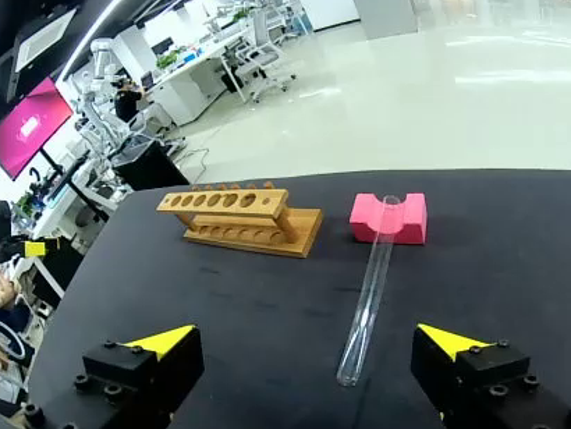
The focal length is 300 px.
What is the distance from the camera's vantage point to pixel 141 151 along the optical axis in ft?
6.587

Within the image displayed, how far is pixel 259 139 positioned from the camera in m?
2.470

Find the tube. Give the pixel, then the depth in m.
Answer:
(368, 301), 0.281 m

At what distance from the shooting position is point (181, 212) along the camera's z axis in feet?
1.323

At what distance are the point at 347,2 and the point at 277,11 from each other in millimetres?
1166

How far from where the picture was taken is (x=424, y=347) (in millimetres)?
100

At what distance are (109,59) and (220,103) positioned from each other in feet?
5.850

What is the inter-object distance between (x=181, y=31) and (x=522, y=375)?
22.874 ft

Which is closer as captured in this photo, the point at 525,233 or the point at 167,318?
the point at 525,233

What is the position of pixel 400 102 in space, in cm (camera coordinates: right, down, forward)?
(85.2, -86.5, 200.4)

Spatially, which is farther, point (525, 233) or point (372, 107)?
point (372, 107)

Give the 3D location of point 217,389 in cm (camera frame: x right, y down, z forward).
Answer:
(-8.0, 19.4, 28.3)

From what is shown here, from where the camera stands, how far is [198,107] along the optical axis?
369.0 cm

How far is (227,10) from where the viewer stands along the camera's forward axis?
12.241 feet

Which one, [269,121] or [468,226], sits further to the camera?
[269,121]

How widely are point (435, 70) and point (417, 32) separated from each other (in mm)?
1313

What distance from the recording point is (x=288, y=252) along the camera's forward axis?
363 millimetres

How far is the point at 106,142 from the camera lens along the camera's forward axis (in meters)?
2.982
